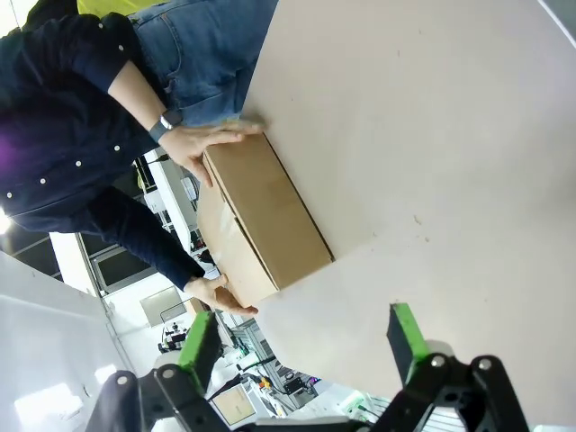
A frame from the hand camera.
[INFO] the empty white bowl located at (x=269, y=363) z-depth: No empty white bowl in view
